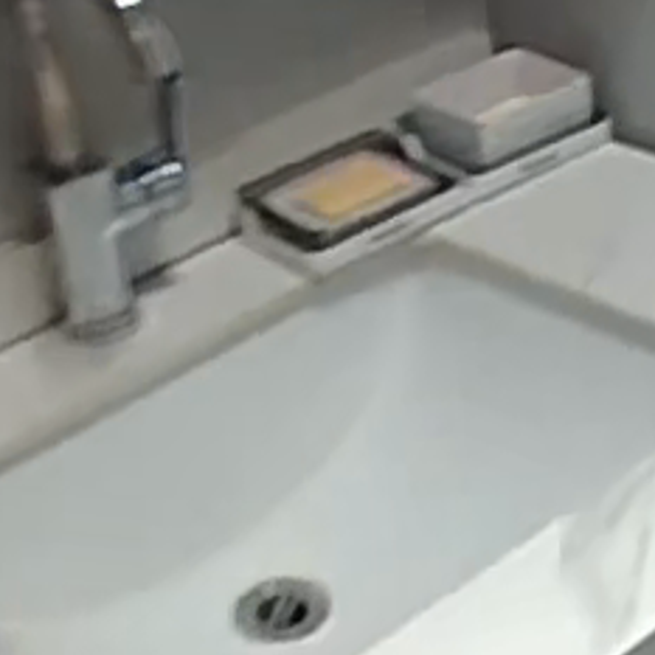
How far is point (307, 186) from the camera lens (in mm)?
1187

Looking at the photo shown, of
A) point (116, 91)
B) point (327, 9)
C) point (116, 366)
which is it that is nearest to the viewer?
point (116, 91)

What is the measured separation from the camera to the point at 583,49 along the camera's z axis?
1469mm

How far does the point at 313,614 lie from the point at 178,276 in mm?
248

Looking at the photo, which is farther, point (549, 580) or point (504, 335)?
point (504, 335)

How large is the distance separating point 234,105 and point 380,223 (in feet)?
0.54

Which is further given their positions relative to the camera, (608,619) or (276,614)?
(276,614)

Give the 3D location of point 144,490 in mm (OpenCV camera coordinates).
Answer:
(-122, 109, 1159)

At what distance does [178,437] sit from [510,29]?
456 millimetres

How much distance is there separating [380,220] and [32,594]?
0.34 meters

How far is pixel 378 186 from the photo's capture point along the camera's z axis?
3.947ft

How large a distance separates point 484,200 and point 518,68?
16.1 cm

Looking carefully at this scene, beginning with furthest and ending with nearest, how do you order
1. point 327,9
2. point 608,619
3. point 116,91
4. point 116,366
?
point 327,9
point 116,366
point 116,91
point 608,619

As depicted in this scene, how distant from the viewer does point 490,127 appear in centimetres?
121.0

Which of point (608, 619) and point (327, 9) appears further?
point (327, 9)

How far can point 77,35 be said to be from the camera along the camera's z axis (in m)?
0.97

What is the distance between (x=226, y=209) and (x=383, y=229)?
108mm

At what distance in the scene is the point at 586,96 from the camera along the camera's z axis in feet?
4.16

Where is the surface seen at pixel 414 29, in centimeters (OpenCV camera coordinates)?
(6.7, -22.8, 133.4)

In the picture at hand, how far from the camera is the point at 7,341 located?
1.08 m

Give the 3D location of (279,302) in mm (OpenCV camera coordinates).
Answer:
(-32, -17, 1144)

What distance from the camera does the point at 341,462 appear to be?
120.2 centimetres

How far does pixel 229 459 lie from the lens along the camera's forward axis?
1.18 m
